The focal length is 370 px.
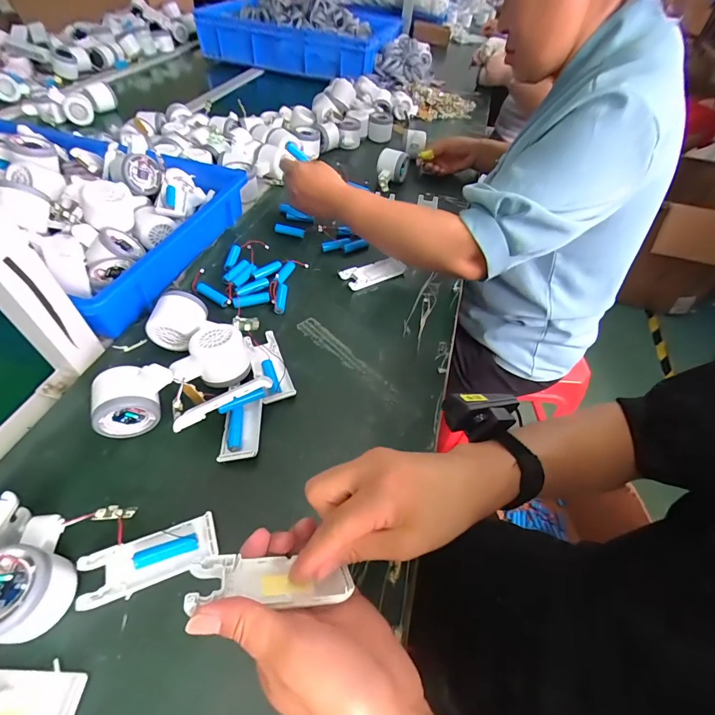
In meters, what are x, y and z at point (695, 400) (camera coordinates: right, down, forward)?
(0.293, 0.038, 0.319)

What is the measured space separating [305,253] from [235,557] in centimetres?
49.6

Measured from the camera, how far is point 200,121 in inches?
32.98

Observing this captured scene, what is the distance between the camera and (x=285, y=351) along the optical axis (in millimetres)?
476

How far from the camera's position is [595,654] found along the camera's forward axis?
0.988ft

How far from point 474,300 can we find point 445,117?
2.457 feet

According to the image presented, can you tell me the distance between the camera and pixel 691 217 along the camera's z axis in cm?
139.2

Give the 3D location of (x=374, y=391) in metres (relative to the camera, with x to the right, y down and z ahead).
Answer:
(0.020, 0.041, 0.444)

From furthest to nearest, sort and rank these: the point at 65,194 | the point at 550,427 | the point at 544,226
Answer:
the point at 65,194, the point at 544,226, the point at 550,427

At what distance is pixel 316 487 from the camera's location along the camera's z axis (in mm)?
253

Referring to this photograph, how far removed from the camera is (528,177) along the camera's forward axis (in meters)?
0.460

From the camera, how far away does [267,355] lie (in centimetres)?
45.2

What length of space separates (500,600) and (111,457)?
0.404 m

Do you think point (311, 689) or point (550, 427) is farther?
point (550, 427)

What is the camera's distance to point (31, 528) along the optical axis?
0.297 m

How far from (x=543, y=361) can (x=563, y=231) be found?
0.306 meters

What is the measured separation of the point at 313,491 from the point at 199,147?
0.763 m

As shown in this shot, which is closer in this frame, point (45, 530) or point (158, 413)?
point (45, 530)

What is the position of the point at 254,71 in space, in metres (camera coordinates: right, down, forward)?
(-0.362, -1.011, 1.299)

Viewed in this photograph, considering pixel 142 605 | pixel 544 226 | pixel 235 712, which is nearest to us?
pixel 235 712

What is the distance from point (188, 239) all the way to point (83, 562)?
40.7 centimetres

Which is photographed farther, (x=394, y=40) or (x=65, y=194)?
(x=394, y=40)

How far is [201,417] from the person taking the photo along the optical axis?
371 millimetres
